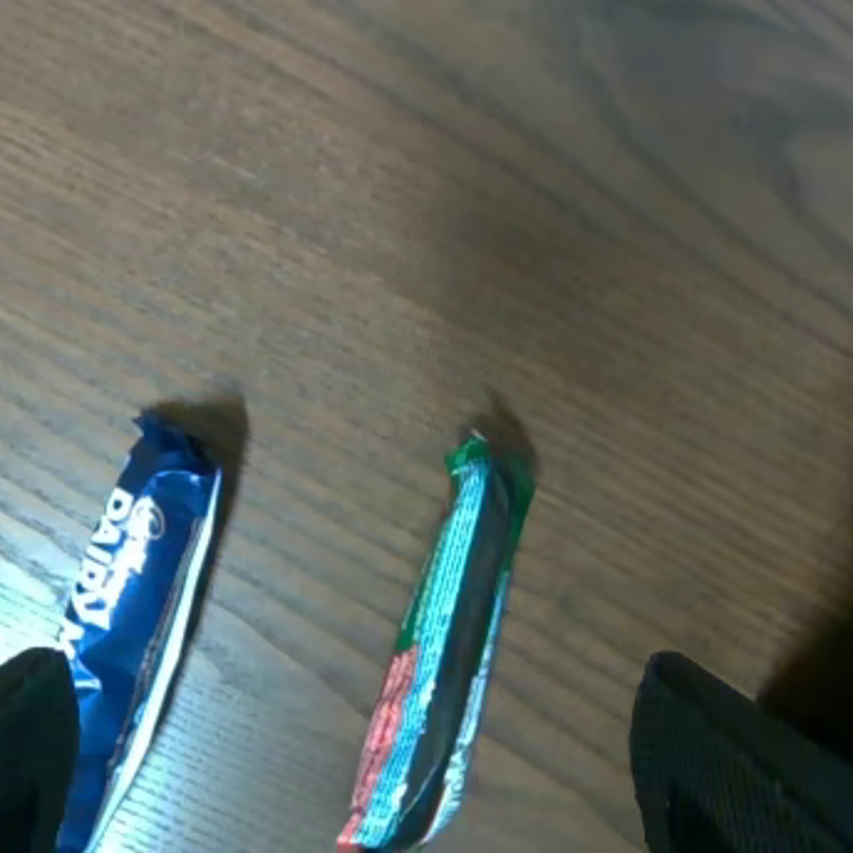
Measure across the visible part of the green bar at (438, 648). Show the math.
Real span ≈ 2.9 cm
Edges: (398, 637), (489, 662)
Apparent span = sqrt((489 - 398)^2 + (662 - 637)^2) = 94 px
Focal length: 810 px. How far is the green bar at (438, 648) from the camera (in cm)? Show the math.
Depth = focal length * real span / apparent span = 810 * 2.9 / 94 = 25.0 cm
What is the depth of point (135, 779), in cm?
26.3
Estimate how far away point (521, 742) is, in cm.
27.2
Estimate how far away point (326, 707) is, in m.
0.268
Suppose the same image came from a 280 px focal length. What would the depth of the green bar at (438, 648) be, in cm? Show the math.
Depth = focal length * real span / apparent span = 280 * 2.9 / 94 = 8.6 cm
